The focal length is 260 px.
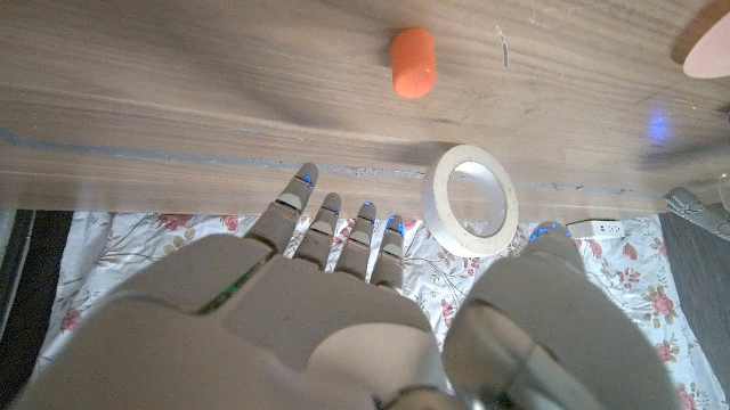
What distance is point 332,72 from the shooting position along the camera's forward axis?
17.2 cm

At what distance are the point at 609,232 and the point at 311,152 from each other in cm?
91.5

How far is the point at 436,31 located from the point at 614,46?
4.70 inches

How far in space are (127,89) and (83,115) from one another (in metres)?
0.062

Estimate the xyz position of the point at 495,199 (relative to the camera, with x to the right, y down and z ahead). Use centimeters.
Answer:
(14.4, -1.5, 29.1)

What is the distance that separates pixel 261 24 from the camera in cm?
13.8

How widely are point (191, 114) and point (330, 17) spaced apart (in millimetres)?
142

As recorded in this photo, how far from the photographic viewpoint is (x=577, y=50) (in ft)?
0.540

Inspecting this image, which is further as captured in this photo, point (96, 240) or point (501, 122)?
point (96, 240)

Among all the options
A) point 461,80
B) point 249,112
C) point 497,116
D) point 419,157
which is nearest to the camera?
point 461,80

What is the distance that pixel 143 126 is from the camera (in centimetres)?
21.6

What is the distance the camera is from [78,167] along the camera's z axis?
0.278 m

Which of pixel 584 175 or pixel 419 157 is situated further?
pixel 584 175

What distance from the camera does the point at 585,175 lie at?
1.270ft

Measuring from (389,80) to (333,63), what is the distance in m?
0.041

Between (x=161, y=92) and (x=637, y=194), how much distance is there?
74.7cm

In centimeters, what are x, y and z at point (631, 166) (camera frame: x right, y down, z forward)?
(37.0, -6.2, 36.0)

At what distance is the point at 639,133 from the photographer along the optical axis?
27.2 cm

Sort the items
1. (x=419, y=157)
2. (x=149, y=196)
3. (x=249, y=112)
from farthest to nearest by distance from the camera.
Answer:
(x=149, y=196) → (x=419, y=157) → (x=249, y=112)

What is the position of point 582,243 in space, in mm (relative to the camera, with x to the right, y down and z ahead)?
(668, 85, 800)

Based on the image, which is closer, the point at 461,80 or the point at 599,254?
the point at 461,80

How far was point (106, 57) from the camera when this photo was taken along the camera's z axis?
5.98 inches

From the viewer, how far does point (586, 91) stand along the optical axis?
0.667 ft
